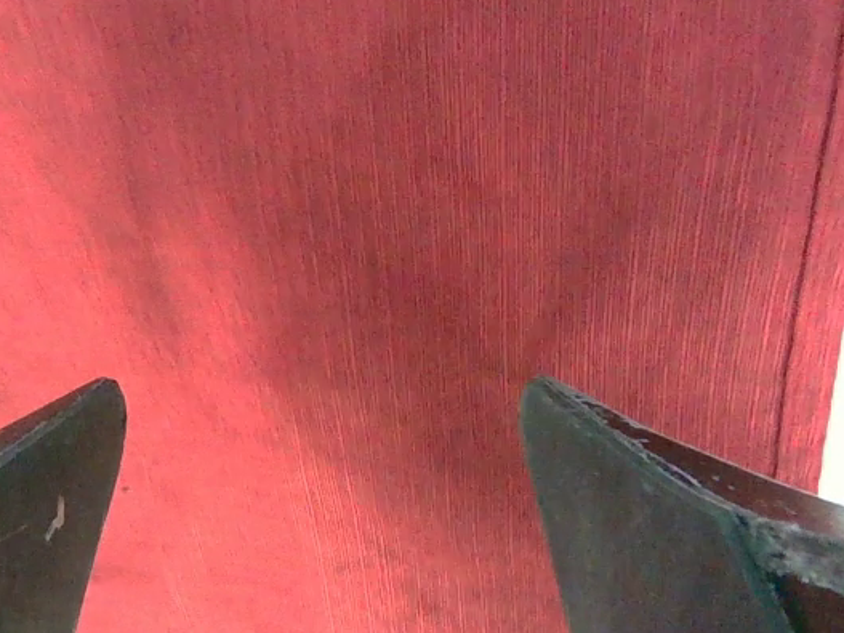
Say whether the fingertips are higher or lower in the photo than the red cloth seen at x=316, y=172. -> In the photo, the fingertips appear lower than the red cloth seen at x=316, y=172.
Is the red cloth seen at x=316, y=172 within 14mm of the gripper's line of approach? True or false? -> false
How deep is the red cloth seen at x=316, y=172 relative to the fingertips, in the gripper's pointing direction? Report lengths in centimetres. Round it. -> Around 3cm forward.
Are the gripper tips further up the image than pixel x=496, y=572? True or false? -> True.
